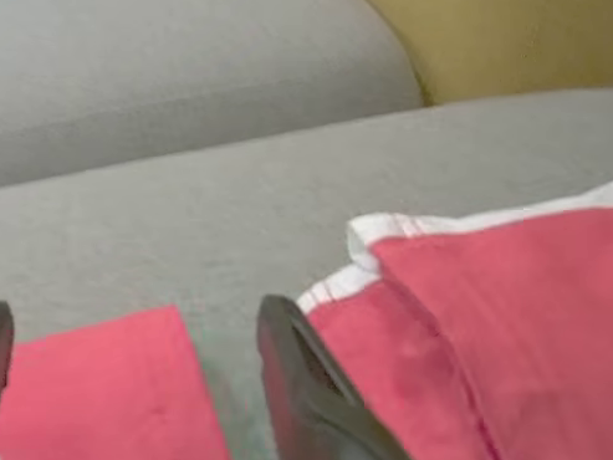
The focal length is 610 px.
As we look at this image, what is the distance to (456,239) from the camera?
0.188 m

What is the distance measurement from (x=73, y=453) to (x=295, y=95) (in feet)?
1.142

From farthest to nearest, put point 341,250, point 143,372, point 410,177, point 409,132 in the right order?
point 409,132 → point 410,177 → point 341,250 → point 143,372

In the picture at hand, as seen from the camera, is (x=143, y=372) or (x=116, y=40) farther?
(x=116, y=40)

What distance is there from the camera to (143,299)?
0.706ft

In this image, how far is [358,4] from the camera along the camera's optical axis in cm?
53.4

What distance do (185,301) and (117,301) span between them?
2.5cm

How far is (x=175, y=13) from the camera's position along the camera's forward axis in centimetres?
48.3

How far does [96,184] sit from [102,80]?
166mm

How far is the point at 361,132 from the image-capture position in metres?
0.341

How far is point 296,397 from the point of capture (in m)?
0.089

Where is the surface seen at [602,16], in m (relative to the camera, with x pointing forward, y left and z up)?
(0.442, -0.175, 0.129)

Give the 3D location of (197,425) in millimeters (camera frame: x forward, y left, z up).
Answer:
(155, 27, -50)

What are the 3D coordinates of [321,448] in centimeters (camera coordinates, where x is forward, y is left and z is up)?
(8.2, -0.2, -2.8)

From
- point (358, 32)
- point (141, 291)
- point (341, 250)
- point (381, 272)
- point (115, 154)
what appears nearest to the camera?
point (381, 272)

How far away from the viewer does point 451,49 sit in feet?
1.660

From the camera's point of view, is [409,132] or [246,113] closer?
[409,132]

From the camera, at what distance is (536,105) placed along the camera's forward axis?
37.0cm

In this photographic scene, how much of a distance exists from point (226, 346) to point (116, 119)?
27.2cm

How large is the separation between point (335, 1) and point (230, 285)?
364mm

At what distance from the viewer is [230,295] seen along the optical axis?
219mm

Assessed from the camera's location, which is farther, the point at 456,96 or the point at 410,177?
the point at 456,96

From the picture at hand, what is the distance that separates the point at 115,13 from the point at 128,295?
34.4 cm
